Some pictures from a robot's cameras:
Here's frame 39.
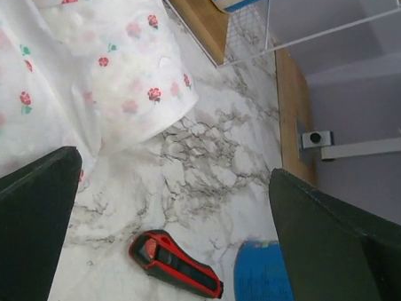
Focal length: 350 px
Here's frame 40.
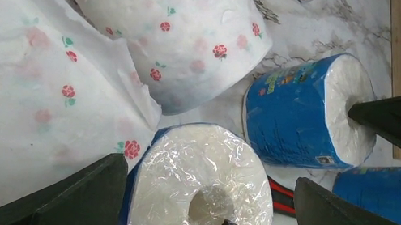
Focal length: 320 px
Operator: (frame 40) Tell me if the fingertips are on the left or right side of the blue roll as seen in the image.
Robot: left
